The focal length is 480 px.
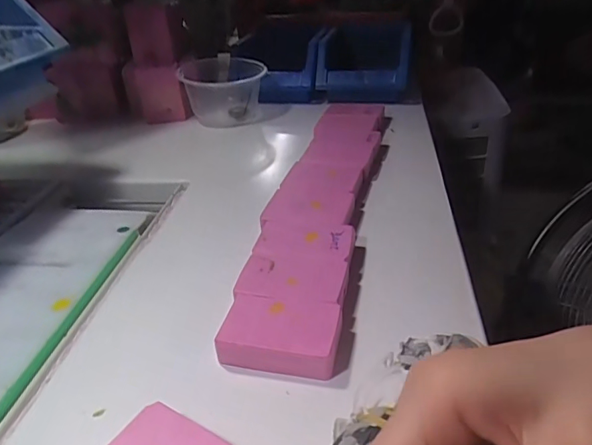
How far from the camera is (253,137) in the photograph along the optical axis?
612 millimetres

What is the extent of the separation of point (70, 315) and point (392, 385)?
0.224 metres

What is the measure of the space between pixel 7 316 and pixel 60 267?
5.4 cm

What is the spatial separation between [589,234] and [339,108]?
0.510 meters

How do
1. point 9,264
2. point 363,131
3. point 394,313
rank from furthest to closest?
point 394,313
point 363,131
point 9,264

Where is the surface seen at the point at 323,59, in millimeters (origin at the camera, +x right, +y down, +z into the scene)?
(37, -221, 656)

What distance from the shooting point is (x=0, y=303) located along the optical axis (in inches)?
13.07

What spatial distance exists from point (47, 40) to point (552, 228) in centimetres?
82.8

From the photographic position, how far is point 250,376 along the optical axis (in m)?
0.278

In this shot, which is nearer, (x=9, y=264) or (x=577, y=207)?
(x=9, y=264)

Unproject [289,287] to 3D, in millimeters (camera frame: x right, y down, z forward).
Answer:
(-4, 42, 313)

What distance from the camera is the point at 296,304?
300 millimetres

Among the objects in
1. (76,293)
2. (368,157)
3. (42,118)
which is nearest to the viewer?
(76,293)

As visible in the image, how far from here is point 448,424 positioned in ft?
0.448

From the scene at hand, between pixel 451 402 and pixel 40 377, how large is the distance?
0.248 m

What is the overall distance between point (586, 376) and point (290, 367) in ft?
0.547

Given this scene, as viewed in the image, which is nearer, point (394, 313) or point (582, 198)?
point (394, 313)

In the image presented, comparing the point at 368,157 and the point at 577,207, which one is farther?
the point at 577,207

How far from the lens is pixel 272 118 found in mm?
652

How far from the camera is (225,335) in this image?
0.279 meters

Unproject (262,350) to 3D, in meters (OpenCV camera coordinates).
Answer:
(-0.019, 0.072, 0.271)

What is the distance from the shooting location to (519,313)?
85.0cm

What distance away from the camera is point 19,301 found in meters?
0.332
